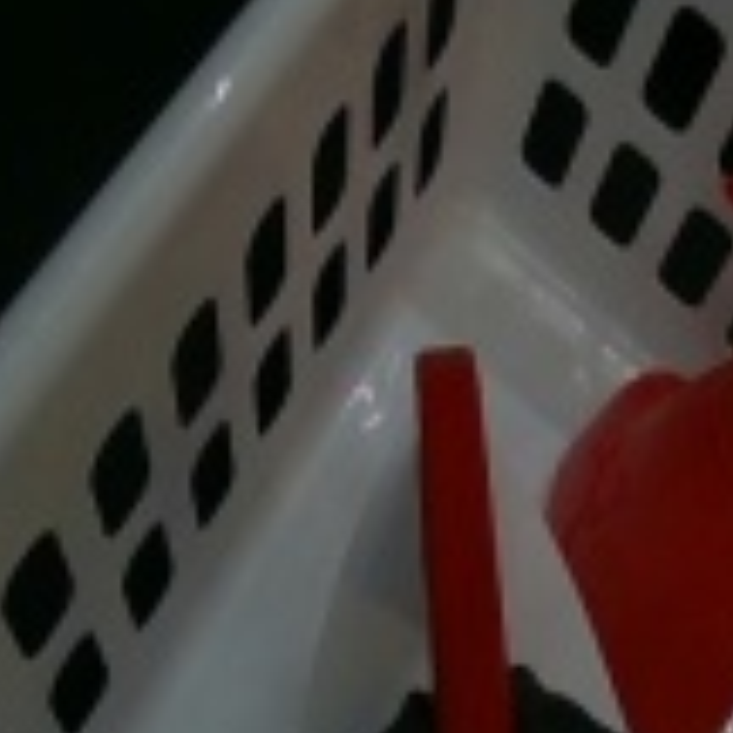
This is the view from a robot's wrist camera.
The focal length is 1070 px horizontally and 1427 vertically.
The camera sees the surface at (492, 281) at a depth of 33.1 cm.
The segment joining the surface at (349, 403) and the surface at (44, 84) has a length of 12.0 cm.
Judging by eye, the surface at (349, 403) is 30.8 cm from the camera.
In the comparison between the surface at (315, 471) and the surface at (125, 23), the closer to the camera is the surface at (315, 471).
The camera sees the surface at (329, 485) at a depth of 29.7 cm.
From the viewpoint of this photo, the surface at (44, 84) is 33.9 cm away.
